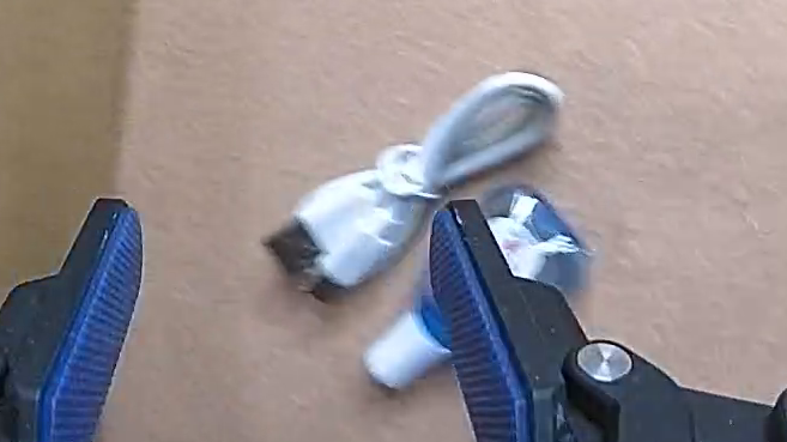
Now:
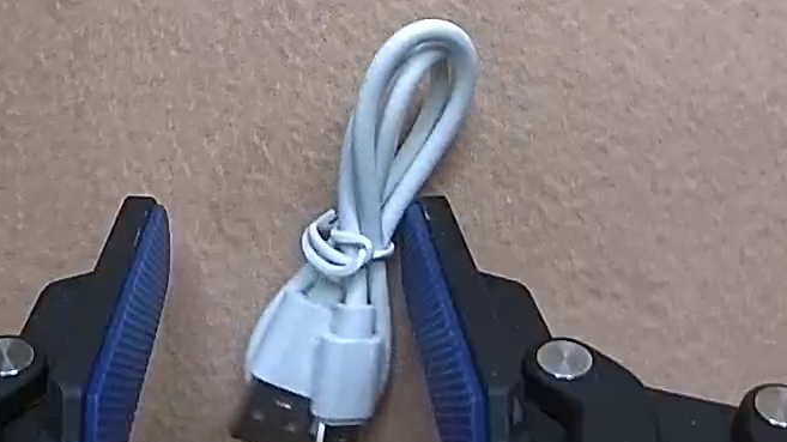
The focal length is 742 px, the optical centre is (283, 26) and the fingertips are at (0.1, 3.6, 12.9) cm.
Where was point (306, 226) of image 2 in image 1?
[387, 149]
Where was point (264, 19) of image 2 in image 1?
[383, 1]
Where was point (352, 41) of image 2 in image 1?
[441, 23]
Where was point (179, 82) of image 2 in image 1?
[316, 38]
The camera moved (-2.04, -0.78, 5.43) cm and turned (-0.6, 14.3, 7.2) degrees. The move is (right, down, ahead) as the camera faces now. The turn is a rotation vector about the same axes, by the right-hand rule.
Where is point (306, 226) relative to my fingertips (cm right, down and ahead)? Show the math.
Match in image 1: (387, 149)
Lens distortion: small
With the camera's turn undone = (387, 149) rotated by (0.6, -14.3, -7.2) degrees = (215, 138)
Disparity in x = 215 - 306 = -91 px
Pixels from centre = 215 - 283 = -68 px
Depth = (focal length * move right - pixels from centre * move ahead) / disparity = (742 * (-2.04) - (-68) * 5.43) / (-91) = (-1513.68 - (-369.24)) / (-91) = -1144.44 / (-91) = 12.6 cm
Right of the camera = (x - centre x) * depth / focal length = (306 - 283) * 12.6 / 742 = 0.4 cm
Down from the camera = (y - centre y) * depth / focal length = (226 - 26) * 12.6 / 742 = 3.4 cm
From the fingertips = (right, down, depth) - fingertips = (0.4, 3.4, 12.6) - (0.1, 3.6, 12.9) = (0.3, -0.2, -0.3) cm
Is that point where the fingertips would close? yes
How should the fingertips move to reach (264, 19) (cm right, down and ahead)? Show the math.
Match in image 1: (383, 1)
Lens distortion: small
With the camera's turn undone = (383, 1) rotated by (0.6, -14.3, -7.2) degrees = (193, -7)
Disparity in x = 193 - 264 = -71 px
Pixels from centre = 193 - 283 = -90 px
Depth = (focal length * move right - pixels from centre * move ahead) / disparity = (742 * (-2.04) - (-90) * 5.43) / (-71) = (-1513.68 - (-488.7)) / (-71) = -1024.98 / (-71) = 14.4 cm
Right of the camera = (x - centre x) * depth / focal length = (264 - 283) * 14.4 / 742 = -0.4 cm
Down from the camera = (y - centre y) * depth / focal length = (19 - 26) * 14.4 / 742 = -0.1 cm
From the fingertips = (right, down, depth) - fingertips = (-0.4, -0.1, 14.4) - (0.1, 3.6, 12.9) = (-0.5, -3.7, 1.5) cm
Is that point where the fingertips would close? no
